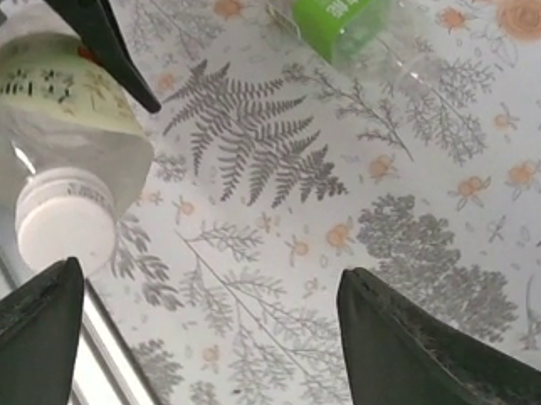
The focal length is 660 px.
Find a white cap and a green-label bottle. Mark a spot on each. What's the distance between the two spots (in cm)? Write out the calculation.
White cap: at (66, 236), depth ≈ 19.4 cm
Green-label bottle: at (335, 0), depth ≈ 45.9 cm
Difference in the image plane ≈ 19.3 cm
Depth difference = 45.9 - 19.4 = 26.5 cm
Total distance = sqrt(difference in the image plane^2 + depth difference^2) = sqrt(19.3^2 + 26.5^2) = 32.8 cm
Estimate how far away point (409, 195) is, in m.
0.462
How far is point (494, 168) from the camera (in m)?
0.458
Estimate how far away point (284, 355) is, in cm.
44.1
